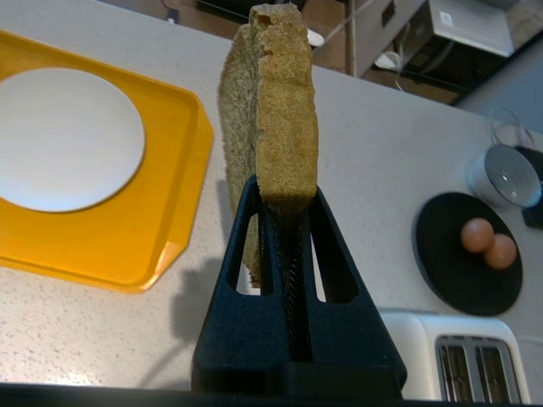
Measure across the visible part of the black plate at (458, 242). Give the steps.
Actual size: about 20.5 cm
Endpoints: (428, 200), (506, 309)
Size in pixels = sqrt((506 - 428)^2 + (309 - 200)^2) = 134 px
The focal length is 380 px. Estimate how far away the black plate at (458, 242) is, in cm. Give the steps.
Depth = focal length * actual size / size in pixels = 380 * 20.5 / 134 = 58.1 cm
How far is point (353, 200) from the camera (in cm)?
58.0
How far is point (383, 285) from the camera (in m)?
0.545
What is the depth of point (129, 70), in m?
0.527
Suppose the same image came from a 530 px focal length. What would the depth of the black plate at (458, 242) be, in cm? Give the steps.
Depth = focal length * actual size / size in pixels = 530 * 20.5 / 134 = 81.1 cm
